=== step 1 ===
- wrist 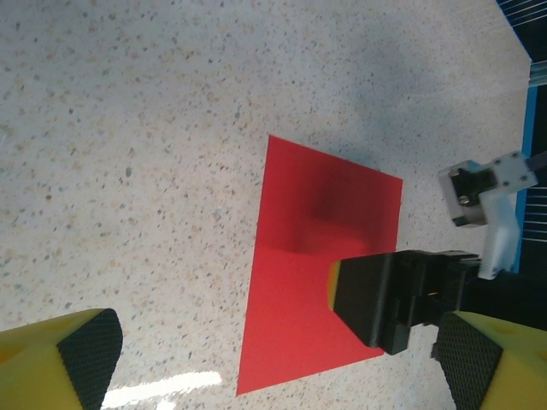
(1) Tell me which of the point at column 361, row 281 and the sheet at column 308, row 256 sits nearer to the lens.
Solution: the point at column 361, row 281
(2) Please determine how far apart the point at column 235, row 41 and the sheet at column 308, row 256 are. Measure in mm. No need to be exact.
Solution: around 177 millimetres
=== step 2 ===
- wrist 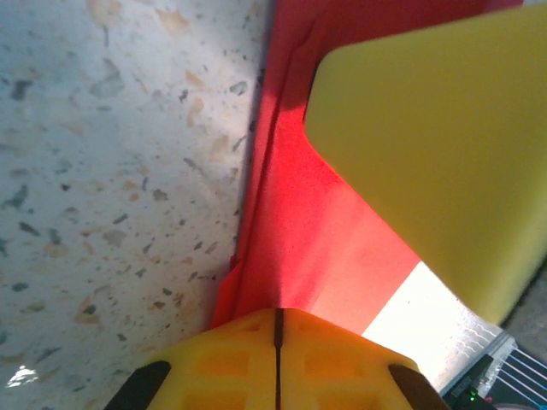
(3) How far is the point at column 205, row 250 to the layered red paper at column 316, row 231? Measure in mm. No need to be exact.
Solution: around 29 millimetres
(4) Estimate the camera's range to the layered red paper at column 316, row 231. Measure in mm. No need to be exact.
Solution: around 84 millimetres
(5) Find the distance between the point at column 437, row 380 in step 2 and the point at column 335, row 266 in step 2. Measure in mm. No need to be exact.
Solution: around 276 millimetres
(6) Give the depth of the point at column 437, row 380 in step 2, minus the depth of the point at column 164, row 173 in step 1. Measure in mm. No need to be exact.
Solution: 93 millimetres
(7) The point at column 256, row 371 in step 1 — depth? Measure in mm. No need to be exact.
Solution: around 256 millimetres
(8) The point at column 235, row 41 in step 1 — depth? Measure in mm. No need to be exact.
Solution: around 232 millimetres
